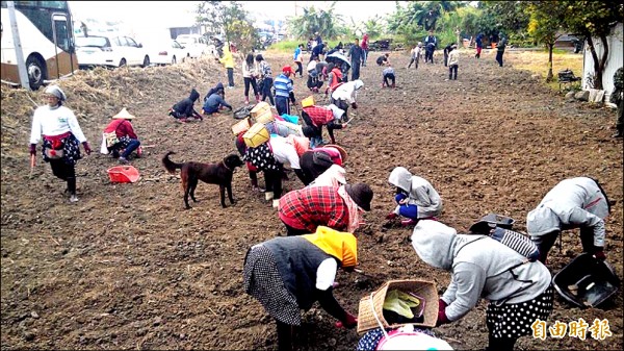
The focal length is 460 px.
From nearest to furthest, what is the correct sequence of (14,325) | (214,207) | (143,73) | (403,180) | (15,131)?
(14,325) → (403,180) → (214,207) → (15,131) → (143,73)

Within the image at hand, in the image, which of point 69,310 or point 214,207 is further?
point 214,207

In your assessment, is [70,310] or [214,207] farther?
[214,207]

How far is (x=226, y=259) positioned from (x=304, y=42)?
3214 centimetres

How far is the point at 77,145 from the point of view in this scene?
6.79 meters

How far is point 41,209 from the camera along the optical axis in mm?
6770

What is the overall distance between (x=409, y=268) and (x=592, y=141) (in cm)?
595

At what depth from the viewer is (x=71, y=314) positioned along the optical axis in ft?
14.0

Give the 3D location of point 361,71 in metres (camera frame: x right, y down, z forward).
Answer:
(2.39, -5.03, 22.50)

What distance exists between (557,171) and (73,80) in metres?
12.4

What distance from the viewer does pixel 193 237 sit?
5.67m

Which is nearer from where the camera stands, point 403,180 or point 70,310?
point 70,310

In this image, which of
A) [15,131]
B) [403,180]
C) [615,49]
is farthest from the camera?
[615,49]

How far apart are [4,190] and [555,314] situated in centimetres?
796

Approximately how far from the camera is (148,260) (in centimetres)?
517

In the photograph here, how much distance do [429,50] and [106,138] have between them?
2008cm

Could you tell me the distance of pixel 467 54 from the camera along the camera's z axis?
28.2 metres

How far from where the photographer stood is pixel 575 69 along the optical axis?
711 inches

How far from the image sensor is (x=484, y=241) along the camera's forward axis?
298 cm

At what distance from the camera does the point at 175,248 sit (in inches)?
214

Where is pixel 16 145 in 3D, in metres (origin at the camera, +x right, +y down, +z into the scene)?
(-6.08, -0.62, 9.55)

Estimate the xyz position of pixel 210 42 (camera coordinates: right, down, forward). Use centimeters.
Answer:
(-611, -802, 2800)

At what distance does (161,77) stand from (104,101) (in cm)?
410
